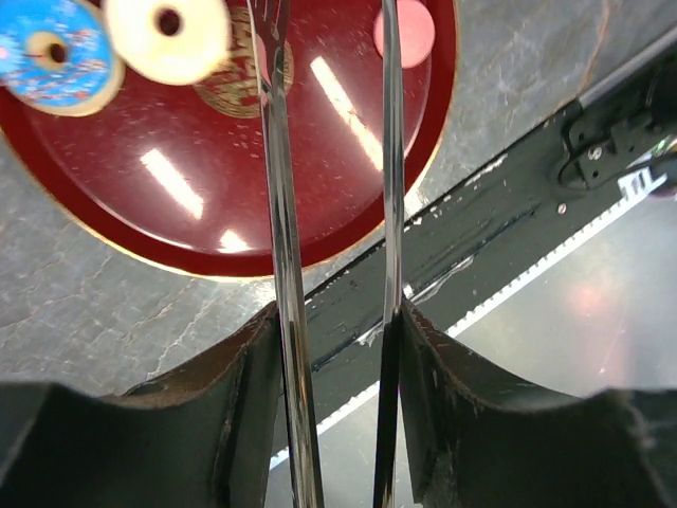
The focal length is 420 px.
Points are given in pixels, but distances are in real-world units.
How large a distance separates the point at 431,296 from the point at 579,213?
163 millimetres

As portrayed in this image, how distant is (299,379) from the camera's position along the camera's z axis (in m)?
0.119

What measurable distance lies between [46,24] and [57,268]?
164 mm

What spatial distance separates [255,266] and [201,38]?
0.159 m

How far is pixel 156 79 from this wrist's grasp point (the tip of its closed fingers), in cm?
19.9

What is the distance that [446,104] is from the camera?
0.304 metres

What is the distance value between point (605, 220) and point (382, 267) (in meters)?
0.229

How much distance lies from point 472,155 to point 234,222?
0.669ft

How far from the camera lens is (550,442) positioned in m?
0.043

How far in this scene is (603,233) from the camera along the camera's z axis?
40.7 cm

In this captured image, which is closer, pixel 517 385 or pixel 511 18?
pixel 517 385

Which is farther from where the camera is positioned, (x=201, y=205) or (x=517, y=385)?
(x=201, y=205)

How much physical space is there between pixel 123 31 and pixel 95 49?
1.9cm

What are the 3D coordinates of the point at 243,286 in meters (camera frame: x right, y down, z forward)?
(-0.083, 0.026, 0.343)

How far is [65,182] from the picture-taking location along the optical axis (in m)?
0.276

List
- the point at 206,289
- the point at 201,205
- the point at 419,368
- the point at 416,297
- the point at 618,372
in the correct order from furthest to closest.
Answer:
the point at 618,372
the point at 416,297
the point at 206,289
the point at 201,205
the point at 419,368

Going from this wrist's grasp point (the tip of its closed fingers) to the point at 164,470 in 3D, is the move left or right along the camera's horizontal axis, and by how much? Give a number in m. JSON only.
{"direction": "left", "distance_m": 0.021}

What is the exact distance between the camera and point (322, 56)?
29.2cm

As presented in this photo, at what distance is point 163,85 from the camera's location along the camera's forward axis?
276 mm

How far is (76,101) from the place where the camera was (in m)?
0.243

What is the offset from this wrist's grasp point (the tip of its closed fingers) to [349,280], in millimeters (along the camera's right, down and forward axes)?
(6, 3, 213)

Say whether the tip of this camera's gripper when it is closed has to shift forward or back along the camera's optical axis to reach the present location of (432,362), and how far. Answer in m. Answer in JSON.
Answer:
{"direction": "back", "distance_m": 0.060}

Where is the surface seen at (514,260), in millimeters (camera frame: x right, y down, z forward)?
(161, 5, 392)

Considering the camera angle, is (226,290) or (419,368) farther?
(226,290)

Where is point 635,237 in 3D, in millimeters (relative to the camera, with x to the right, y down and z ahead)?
(295, -18, 417)

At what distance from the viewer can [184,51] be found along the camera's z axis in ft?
0.807

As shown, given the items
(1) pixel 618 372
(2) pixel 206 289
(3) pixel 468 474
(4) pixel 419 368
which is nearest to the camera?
(3) pixel 468 474
